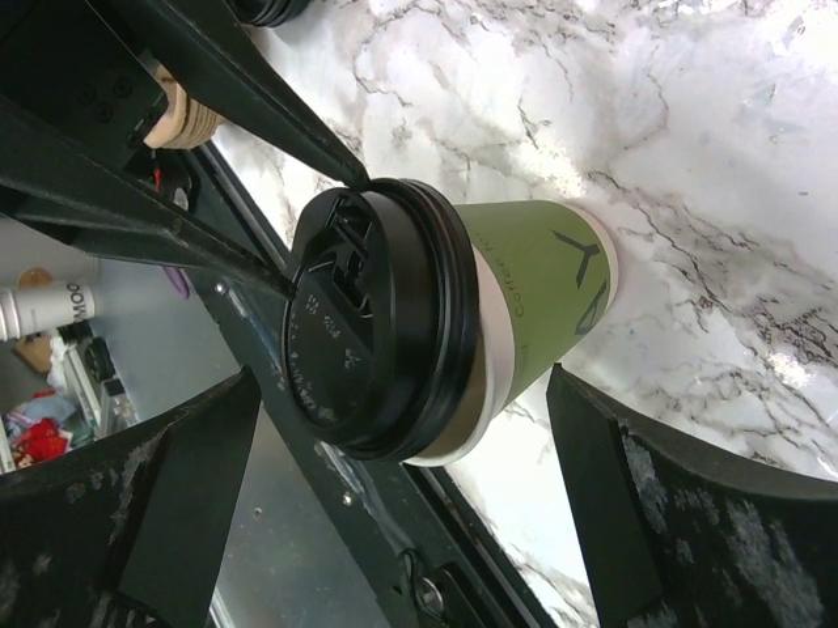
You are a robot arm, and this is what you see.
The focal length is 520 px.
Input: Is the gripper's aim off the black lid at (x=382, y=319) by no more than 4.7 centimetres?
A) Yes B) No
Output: A
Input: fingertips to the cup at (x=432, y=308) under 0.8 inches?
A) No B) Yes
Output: A
